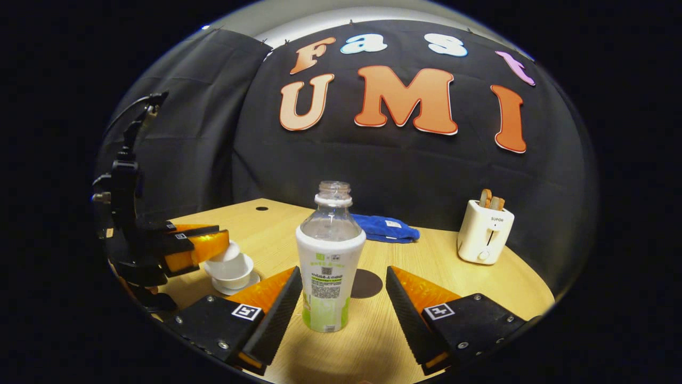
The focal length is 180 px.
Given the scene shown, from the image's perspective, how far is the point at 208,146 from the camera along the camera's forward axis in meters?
0.68

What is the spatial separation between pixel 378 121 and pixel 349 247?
21.77 inches

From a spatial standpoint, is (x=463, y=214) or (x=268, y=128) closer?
(x=463, y=214)

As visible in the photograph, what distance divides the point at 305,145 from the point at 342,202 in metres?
0.61

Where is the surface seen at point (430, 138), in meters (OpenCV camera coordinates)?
(0.295, -0.218, 0.486)

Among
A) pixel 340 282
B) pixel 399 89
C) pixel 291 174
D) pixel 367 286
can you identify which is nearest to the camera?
pixel 340 282

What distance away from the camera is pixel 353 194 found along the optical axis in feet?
2.10

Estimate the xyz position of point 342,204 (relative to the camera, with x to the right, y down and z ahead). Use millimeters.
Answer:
(1, 8, 141)

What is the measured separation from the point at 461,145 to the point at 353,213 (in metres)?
0.49

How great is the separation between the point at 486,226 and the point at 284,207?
0.73 metres

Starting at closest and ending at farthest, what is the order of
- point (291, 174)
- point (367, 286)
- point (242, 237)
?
point (367, 286)
point (242, 237)
point (291, 174)

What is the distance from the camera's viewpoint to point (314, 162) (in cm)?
67.9

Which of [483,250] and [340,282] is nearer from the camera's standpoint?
[340,282]

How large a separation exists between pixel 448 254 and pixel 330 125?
651mm

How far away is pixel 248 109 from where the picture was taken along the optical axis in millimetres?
822

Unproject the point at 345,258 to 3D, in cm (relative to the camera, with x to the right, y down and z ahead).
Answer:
(0.3, 5.5, 12.7)

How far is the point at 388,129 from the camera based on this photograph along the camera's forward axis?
53.6 centimetres

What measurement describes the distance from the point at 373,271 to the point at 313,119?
66.1 cm

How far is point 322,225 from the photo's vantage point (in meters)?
0.14

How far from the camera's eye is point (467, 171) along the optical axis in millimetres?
454

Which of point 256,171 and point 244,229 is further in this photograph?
point 256,171

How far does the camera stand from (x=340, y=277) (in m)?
0.13

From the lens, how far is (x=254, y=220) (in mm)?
513
